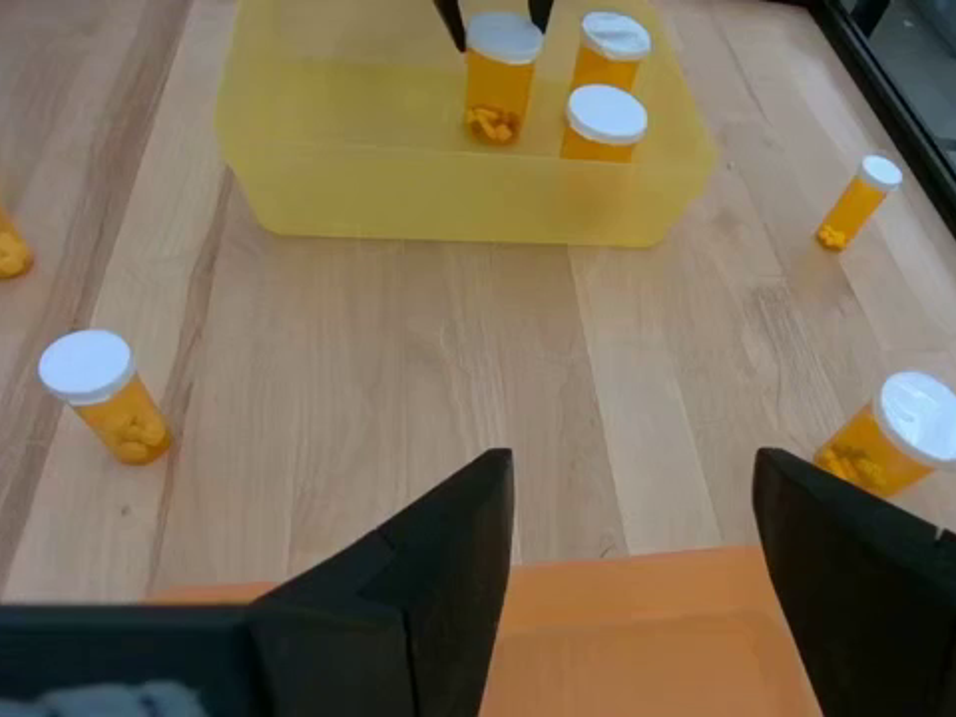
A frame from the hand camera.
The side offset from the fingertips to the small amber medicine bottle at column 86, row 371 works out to 0.174 m to the left.
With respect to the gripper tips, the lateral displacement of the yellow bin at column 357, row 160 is 0.111 m to the left.
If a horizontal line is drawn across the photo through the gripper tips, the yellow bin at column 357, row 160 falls above it.
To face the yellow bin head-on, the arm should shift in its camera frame up.
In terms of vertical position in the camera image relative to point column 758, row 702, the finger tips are further up.
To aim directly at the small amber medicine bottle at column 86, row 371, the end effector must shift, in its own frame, down.
